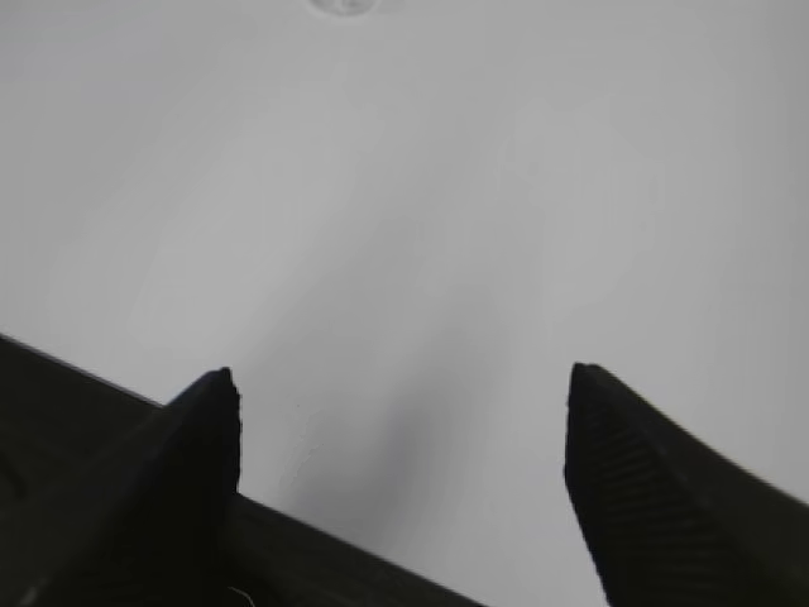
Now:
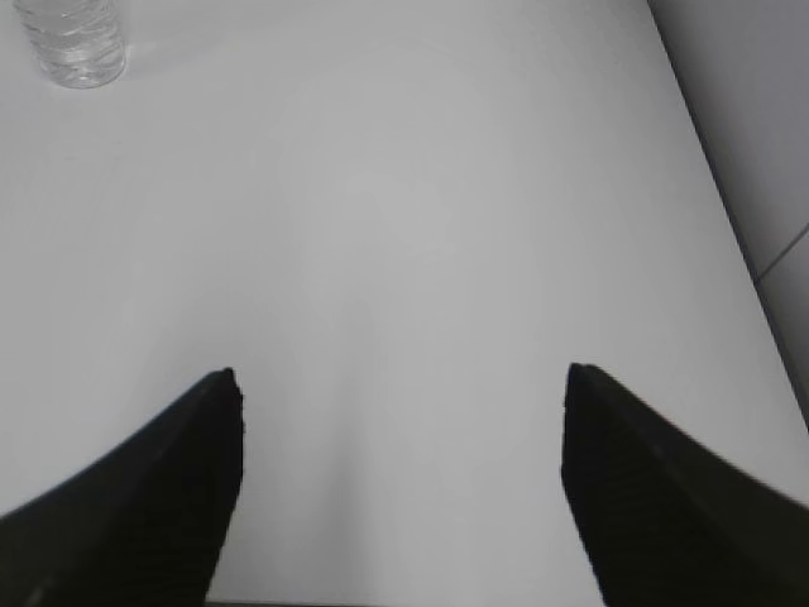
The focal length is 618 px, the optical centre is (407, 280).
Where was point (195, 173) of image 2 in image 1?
[420, 158]
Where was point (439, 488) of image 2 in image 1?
[569, 542]
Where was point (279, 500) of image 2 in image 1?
[416, 495]
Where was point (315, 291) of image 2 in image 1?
[500, 304]
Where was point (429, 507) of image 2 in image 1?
[554, 557]
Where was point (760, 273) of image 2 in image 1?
out of view
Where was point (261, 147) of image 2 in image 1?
[486, 145]
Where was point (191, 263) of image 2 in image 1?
[395, 245]
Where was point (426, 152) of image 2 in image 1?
[654, 187]
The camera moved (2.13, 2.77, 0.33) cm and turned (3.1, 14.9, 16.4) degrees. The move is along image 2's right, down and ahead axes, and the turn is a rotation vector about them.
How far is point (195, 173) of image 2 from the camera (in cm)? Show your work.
Match in image 1: (420, 158)
Lens distortion: small
Without the rotation = (420, 158) rotated by (-3.1, -14.9, -16.4) degrees = (228, 213)
Disparity in y = 213 - 173 = 40 px
Pixels from centre = 213 - 280 = -67 px
Depth = (focal length × move down - pixels from centre × move ahead) / disparity = (618 × 2.77 - (-67) × 0.33) / 40 = (1711.86 - (-22.11)) / 40 = 1733.97 / 40 = 43.3 cm
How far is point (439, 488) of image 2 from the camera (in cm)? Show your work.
Match in image 1: (569, 542)
Lens distortion: small
Without the rotation = (569, 542) rotated by (-3.1, -14.9, -16.4) degrees = (478, 535)
Disparity in y = 535 - 488 = 47 px
Pixels from centre = 535 - 280 = 255 px
Depth = (focal length × move down - pixels from centre × move ahead) / disparity = (618 × 2.77 - 255 × 0.33) / 47 = (1711.86 - 84.15) / 47 = 1627.71 / 47 = 34.6 cm
